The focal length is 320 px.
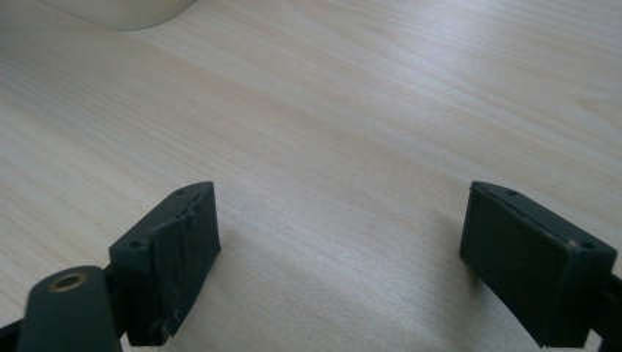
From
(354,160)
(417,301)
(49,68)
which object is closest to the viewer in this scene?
(417,301)

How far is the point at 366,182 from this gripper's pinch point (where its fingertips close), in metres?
0.01

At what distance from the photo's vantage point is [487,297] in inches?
3.83

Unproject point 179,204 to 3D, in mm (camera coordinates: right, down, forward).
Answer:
(-31, 7, 75)

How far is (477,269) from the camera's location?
8.5cm

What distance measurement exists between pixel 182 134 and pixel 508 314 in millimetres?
128

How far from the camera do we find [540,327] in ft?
0.21

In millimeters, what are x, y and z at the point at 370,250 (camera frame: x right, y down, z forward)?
(20, 24, 104)

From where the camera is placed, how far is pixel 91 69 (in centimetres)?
14.2

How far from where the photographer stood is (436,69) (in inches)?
5.61

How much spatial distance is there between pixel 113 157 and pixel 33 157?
0.101 ft

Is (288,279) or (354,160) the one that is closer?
(288,279)

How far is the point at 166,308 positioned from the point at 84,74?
0.13 m

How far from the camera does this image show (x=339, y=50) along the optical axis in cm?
14.8

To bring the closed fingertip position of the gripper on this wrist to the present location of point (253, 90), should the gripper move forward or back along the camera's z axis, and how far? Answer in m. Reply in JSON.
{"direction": "forward", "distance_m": 0.024}

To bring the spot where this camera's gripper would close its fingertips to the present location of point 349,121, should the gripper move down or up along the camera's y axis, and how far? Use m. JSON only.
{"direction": "up", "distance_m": 0.031}

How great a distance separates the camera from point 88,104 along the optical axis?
132 mm

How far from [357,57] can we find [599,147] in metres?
0.10

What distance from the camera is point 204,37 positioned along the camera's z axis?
0.15m

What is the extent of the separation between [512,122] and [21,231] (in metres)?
0.19

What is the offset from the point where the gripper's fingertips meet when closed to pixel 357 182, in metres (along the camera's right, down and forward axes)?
(0.008, -0.006, 0.003)

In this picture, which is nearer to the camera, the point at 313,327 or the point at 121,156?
the point at 313,327

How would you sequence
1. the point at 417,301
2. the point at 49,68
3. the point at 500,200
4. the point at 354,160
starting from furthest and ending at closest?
1. the point at 49,68
2. the point at 354,160
3. the point at 417,301
4. the point at 500,200

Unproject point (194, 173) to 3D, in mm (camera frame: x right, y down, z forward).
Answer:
(-42, -1, 117)

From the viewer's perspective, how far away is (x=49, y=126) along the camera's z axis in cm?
12.7

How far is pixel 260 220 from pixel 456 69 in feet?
0.36
